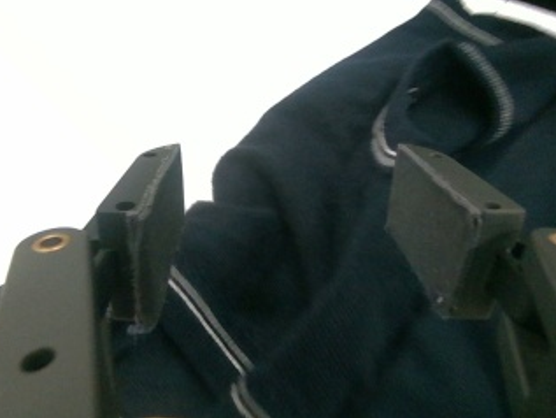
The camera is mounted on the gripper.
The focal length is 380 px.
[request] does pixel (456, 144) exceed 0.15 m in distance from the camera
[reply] Yes
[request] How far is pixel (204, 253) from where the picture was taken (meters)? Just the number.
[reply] 0.178
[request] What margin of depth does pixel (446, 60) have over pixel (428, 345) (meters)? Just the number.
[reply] 0.076
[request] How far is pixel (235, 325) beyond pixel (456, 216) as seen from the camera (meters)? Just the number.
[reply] 0.082
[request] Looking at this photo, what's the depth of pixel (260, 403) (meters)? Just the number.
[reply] 0.152
